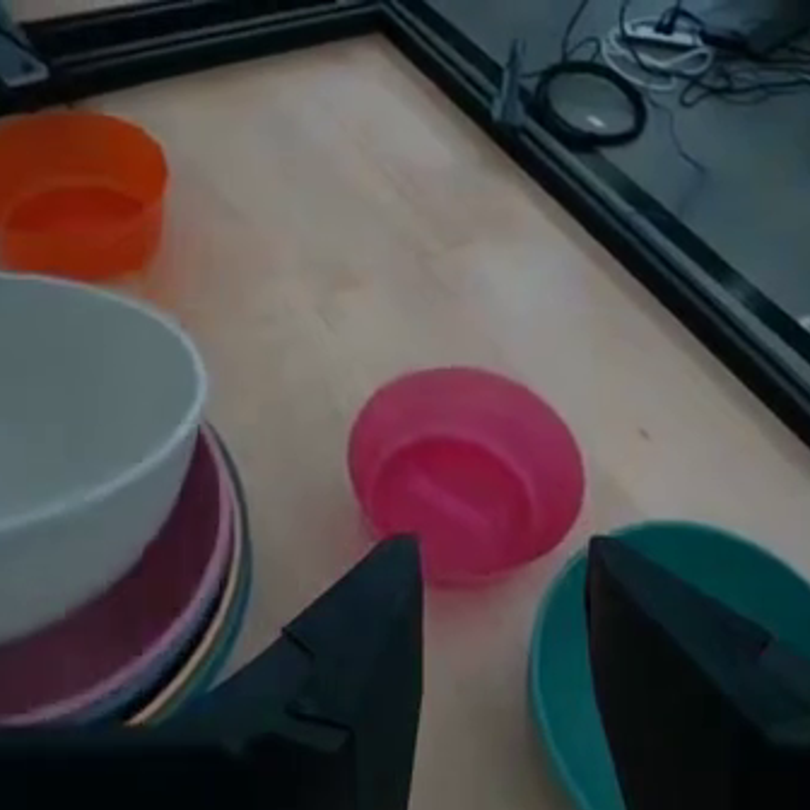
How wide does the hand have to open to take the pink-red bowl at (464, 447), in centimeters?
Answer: 11.4 cm
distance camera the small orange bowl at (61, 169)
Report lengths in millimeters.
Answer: 509 mm
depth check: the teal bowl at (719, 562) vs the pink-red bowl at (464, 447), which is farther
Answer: the pink-red bowl
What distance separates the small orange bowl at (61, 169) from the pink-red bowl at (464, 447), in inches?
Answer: 12.7 in
